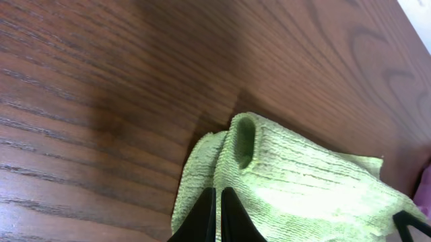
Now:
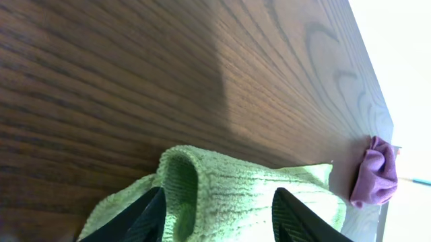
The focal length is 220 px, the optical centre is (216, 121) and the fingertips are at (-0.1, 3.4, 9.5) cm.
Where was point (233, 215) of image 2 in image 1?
[278, 158]
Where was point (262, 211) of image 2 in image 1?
[301, 165]
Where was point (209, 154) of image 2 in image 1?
[264, 118]
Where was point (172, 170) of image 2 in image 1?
[240, 130]
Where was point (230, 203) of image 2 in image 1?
[277, 149]
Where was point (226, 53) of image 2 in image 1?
[277, 53]
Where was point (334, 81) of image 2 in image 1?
[383, 79]
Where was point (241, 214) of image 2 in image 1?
[285, 160]
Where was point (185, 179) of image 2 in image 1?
[247, 138]
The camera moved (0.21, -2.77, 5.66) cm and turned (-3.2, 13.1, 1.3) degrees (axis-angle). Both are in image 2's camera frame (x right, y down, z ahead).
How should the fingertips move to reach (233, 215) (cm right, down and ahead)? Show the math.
Same point in image 1: (278, 158)
Lens distortion: small
With the camera's turn undone = (278, 158) rotated by (3.2, -13.1, -1.3) degrees = (227, 144)
Parallax in y = 144 - 215 = -71 px
Pixels from centre = 144 - 121 = 23 px
Depth = (focal length × move down - pixels from centre × move ahead) / parallax = (220 × (-2.77) - 23 × 5.66) / (-71) = (-609.4 - 130.18) / (-71) = -739.58 / (-71) = 10.4 cm
Right of the camera = (x - centre x) × depth / focal length = (233 - 216) × 10.4 / 220 = 0.8 cm
Down from the camera = (y - centre y) × depth / focal length = (215 - 121) × 10.4 / 220 = 4.4 cm
From the fingertips = (right, down, depth) - fingertips = (0.8, 4.4, 10.4) - (-0.1, 3.4, 9.5) = (0.9, 1.0, 0.9) cm
If I closed now, would that point be between the fingertips? maybe
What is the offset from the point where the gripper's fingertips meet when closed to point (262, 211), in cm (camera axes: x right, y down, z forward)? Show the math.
Same point in image 1: (301, 165)
Lens distortion: small
With the camera's turn undone = (301, 165) rotated by (3.2, -13.1, -1.3) degrees = (247, 149)
Parallax in y = 149 - 211 = -62 px
Pixels from centre = 149 - 121 = 28 px
Depth = (focal length × move down - pixels from centre × move ahead) / parallax = (220 × (-2.77) - 28 × 5.66) / (-62) = (-609.4 - 158.48) / (-62) = -767.88 / (-62) = 12.4 cm
Right of the camera = (x - centre x) × depth / focal length = (262 - 216) × 12.4 / 220 = 2.6 cm
Down from the camera = (y - centre y) × depth / focal length = (211 - 121) × 12.4 / 220 = 5.1 cm
From the fingertips = (right, down, depth) - fingertips = (2.6, 5.1, 12.4) - (-0.1, 3.4, 9.5) = (2.7, 1.7, 2.9) cm
If I closed now, would that point be between the fingertips? no
